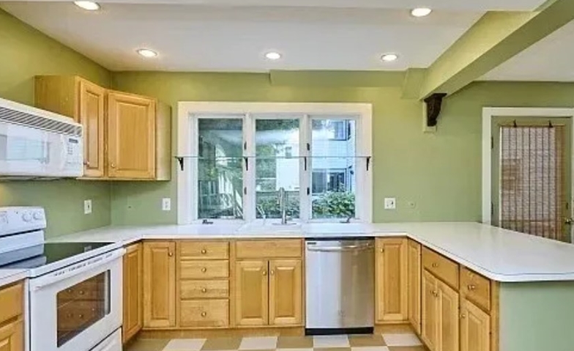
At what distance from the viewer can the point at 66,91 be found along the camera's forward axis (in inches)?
120

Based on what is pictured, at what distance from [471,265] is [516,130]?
2458 millimetres

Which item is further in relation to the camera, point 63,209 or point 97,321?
point 63,209

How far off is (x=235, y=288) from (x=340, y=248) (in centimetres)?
89

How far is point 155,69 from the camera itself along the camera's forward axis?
399 cm

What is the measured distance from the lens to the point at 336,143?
13.7 ft

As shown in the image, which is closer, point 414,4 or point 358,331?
point 414,4

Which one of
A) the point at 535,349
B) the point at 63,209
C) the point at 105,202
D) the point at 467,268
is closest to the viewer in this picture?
the point at 535,349

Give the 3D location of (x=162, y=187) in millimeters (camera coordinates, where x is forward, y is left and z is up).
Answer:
(4107, 1148, -109)

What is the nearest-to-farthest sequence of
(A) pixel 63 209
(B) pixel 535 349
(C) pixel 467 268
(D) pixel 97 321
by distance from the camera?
(B) pixel 535 349, (C) pixel 467 268, (D) pixel 97 321, (A) pixel 63 209

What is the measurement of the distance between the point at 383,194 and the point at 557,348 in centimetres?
226

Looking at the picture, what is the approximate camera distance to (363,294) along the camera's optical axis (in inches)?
137

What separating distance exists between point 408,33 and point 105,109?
232 cm

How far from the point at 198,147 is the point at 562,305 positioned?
323 cm

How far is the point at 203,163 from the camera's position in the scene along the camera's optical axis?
4218mm

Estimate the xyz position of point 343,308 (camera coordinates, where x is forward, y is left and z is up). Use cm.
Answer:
(346, -45, -107)

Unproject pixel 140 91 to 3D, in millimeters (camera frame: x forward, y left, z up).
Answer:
(4103, 1342, 774)

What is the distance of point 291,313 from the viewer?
348cm

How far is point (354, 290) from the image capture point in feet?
11.4

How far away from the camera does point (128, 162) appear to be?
3607mm

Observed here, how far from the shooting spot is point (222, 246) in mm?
3489

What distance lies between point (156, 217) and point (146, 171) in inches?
21.8
